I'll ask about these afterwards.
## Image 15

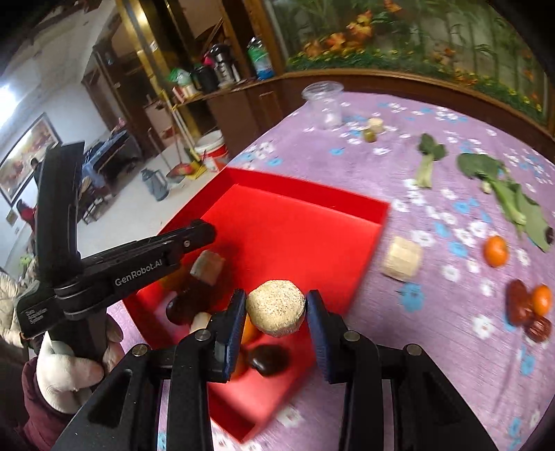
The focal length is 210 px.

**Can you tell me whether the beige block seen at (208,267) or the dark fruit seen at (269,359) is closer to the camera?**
dark fruit

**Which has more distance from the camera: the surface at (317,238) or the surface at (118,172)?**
surface at (118,172)

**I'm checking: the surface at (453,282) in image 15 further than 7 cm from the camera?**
Yes

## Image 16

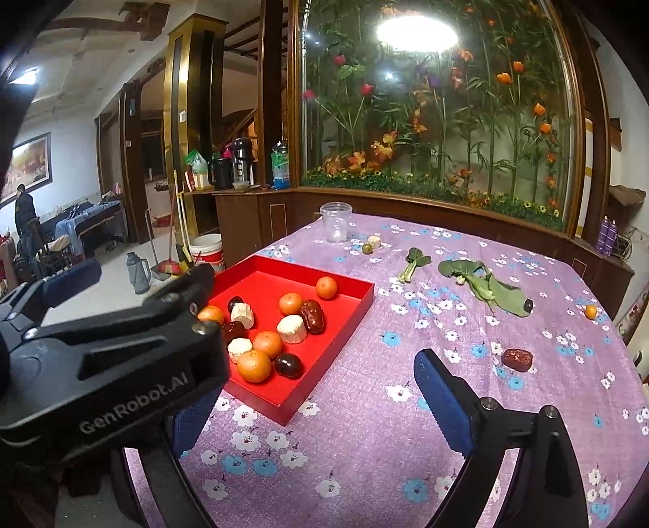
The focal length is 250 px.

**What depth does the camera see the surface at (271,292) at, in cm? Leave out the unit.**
39.7

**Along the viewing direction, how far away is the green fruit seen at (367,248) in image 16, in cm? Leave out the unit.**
52.9

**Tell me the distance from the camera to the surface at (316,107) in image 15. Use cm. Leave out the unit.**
33.7

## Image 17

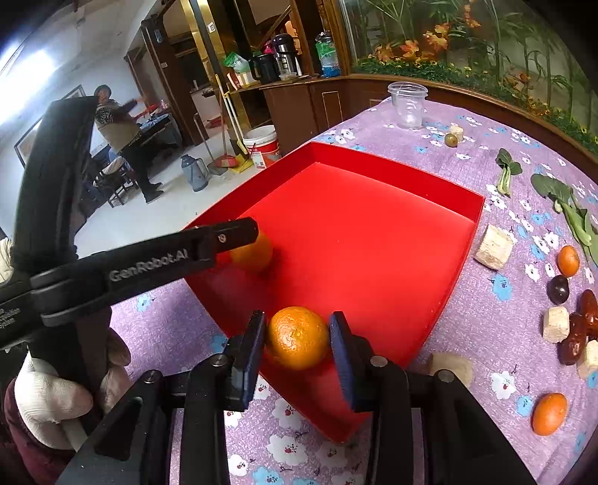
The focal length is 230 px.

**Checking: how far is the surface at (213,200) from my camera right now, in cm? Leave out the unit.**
178.2

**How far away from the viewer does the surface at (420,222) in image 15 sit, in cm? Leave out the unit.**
19.1

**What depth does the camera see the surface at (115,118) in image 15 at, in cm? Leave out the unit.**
286.6

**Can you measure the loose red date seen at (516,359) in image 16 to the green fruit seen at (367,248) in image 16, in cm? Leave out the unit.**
37.4

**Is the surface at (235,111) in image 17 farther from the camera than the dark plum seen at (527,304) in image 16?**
Yes

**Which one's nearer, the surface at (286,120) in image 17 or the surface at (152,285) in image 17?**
surface at (152,285) in image 17

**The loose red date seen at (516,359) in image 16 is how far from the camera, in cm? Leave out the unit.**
22.5

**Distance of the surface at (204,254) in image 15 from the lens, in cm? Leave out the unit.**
20.8

